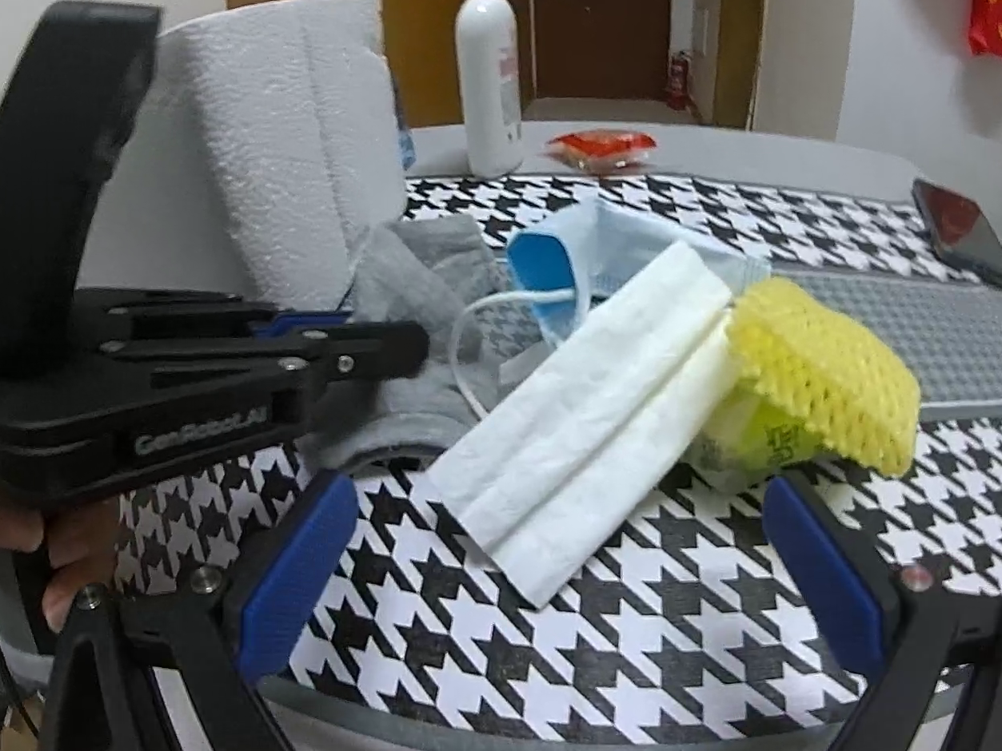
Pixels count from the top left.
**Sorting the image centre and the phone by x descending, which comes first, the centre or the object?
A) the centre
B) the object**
B)

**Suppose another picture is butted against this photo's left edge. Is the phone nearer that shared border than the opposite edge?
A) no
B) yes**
A)

